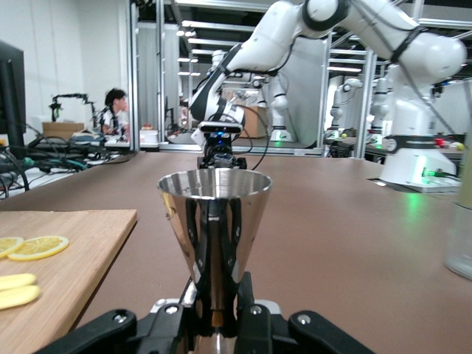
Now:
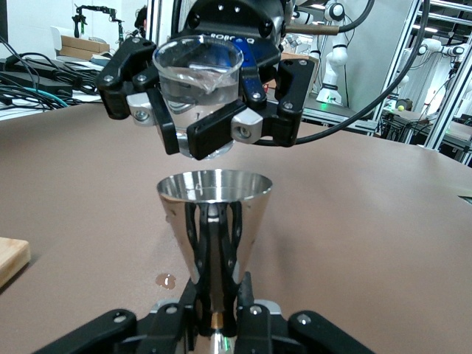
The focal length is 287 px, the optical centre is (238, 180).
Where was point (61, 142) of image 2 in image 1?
[105, 184]
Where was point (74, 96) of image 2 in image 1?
[87, 162]
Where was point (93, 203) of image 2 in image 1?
[148, 203]
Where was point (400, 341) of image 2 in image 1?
[312, 222]
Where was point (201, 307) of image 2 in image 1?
on the gripper
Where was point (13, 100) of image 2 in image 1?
[51, 169]
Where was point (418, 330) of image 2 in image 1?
[322, 219]
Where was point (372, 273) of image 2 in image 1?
[303, 208]
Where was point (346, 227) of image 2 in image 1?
[291, 197]
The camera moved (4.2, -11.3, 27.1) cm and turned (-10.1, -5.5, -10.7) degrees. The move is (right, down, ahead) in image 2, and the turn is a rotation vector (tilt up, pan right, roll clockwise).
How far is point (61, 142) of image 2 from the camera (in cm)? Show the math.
Match in image 1: (105, 184)
Lens distortion: small
With the camera's turn undone = (105, 184) rotated by (10.1, 5.5, 10.7) degrees = (141, 112)
Shift in x = 141 − 61 = 80 px
Pixels from centre = 141 − 238 = -97 px
Depth = (focal length × move right − pixels from centre × move ahead) / shift = (287 × 4.2 − (-97) × 27.1) / 80 = (1205.4 − (-2628.7)) / 80 = 3834.1 / 80 = 47.9 cm
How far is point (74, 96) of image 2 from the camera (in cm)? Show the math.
Match in image 1: (87, 162)
Lens distortion: small
With the camera's turn undone = (87, 162) rotated by (10.1, 5.5, 10.7) degrees = (126, 87)
Shift in x = 126 − 74 = 52 px
Pixels from centre = 126 − 238 = -112 px
Depth = (focal length × move right − pixels from centre × move ahead) / shift = (287 × 4.2 − (-112) × 27.1) / 52 = (1205.4 − (-3035.2)) / 52 = 4240.6 / 52 = 81.6 cm
